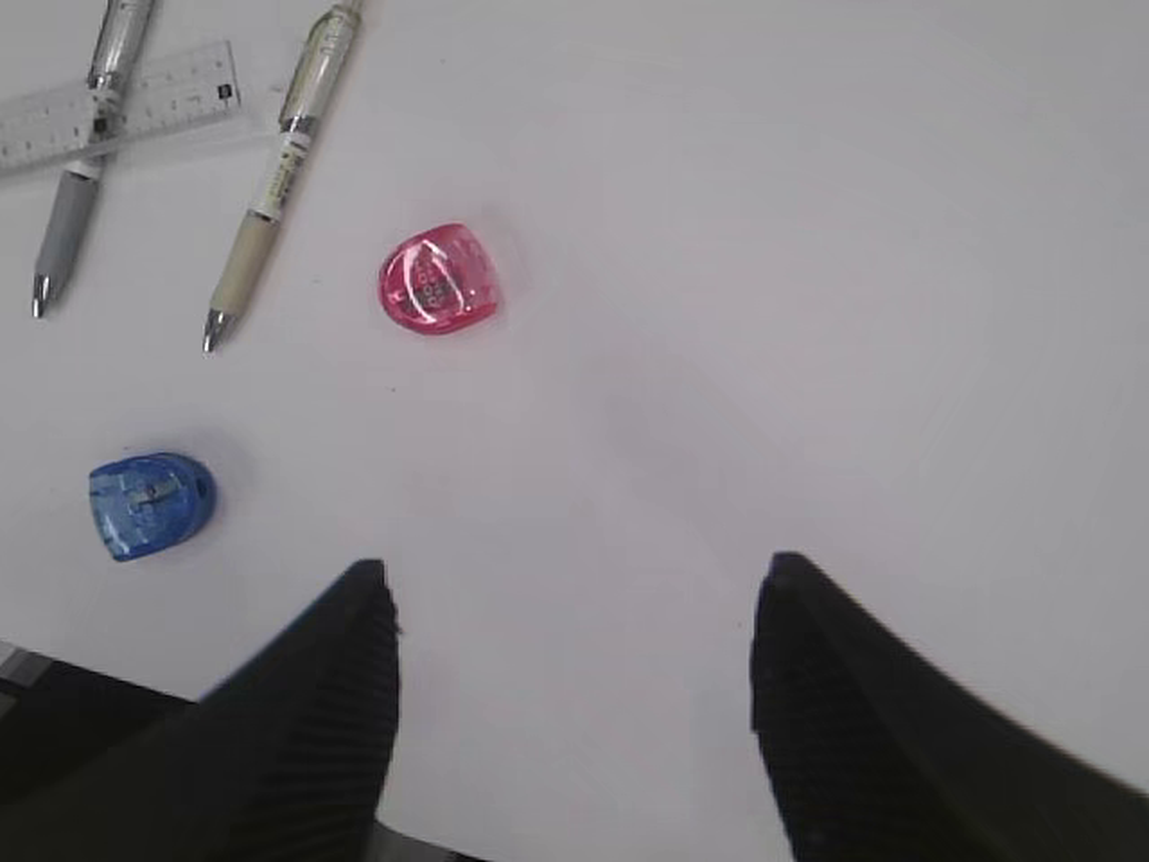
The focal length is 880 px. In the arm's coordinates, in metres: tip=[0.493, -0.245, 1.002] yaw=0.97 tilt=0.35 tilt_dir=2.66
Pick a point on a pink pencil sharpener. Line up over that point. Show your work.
Pink pencil sharpener: at (437, 282)
Spot straight below the gripper: (583, 418)
Error right in the image ≈ -0.053 m
Error up in the image ≈ 0.051 m
Image right, in the arm's axes = (cos(yaw), sin(yaw)) = (cos(0.97), sin(0.97)) = (0.565, 0.825)
Image up, in the arm's axes = (-sin(yaw), cos(yaw)) = (-0.825, 0.565)
Move = error right × image right + error up × image up = -0.053 × (0.565, 0.825) + 0.051 × (-0.825, 0.565) = (-0.072, -0.015) m
Goal = tip + move = (0.493, -0.245) + (-0.072, -0.015) = (0.421, -0.260) m
Distance to move = √((-0.072)² + (-0.015)²) = 0.074 m
Lined up before the move (within 0.02 m)? 0.074 ≥ 0.02, so no
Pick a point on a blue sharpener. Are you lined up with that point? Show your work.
Blue sharpener: at (153, 501)
Spot straight below the gripper: (583, 418)
Error right in the image ≈ -0.156 m
Error up in the image ≈ -0.029 m
Image right, in the arm's axes = (cos(yaw), sin(yaw)) = (cos(0.97), sin(0.97)) = (0.565, 0.825)
Image up, in the arm's axes = (-sin(yaw), cos(yaw)) = (-0.825, 0.565)
Move = error right × image right + error up × image up = -0.156 × (0.565, 0.825) + (-0.029) × (-0.825, 0.565) = (-0.064, -0.145) m
Goal = tip + move = (0.493, -0.245) + (-0.064, -0.145) = (0.429, -0.390) m
Distance to move = √((-0.064)² + (-0.145)²) = 0.158 m
Lined up (within 0.02 m)? 0.158 ≥ 0.02, so no
